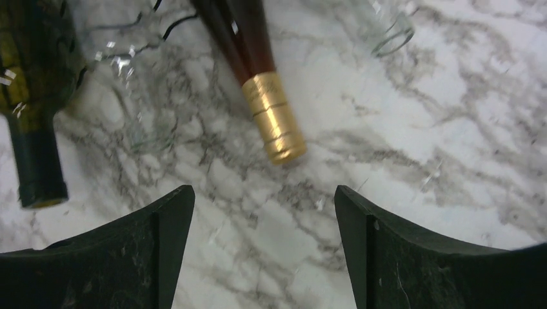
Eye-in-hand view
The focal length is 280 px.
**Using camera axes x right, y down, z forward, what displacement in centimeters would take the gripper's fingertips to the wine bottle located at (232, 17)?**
(-2.5, -11.9, 5.2)

